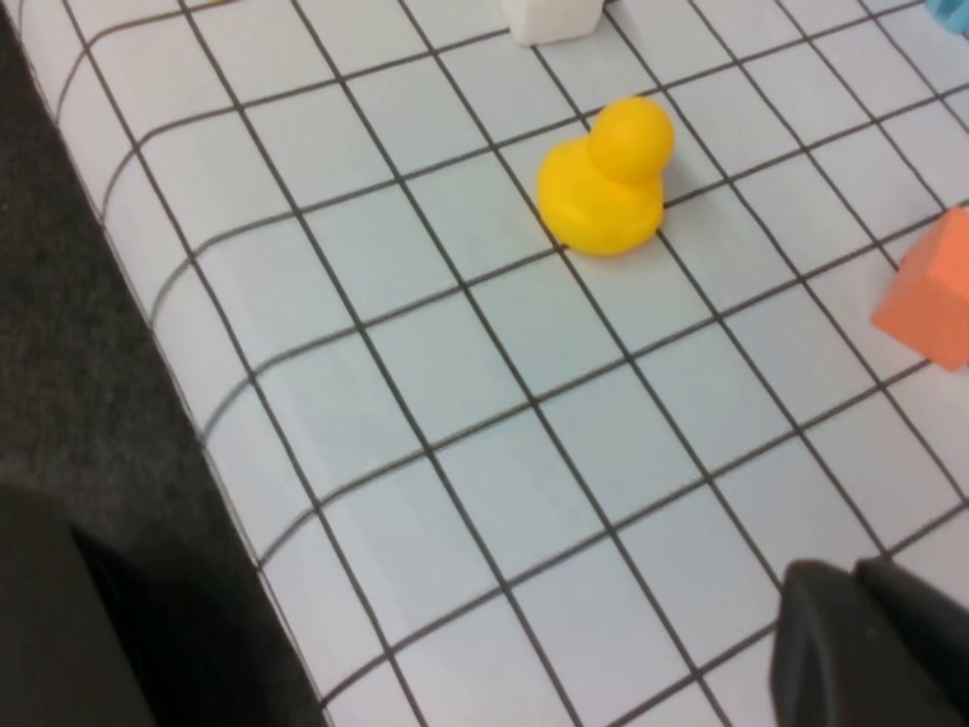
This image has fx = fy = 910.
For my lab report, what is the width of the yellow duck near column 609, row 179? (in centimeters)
5.3 centimeters.

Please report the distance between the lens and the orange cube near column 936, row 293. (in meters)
0.381 meters.

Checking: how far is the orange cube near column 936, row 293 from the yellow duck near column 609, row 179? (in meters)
0.143 meters.

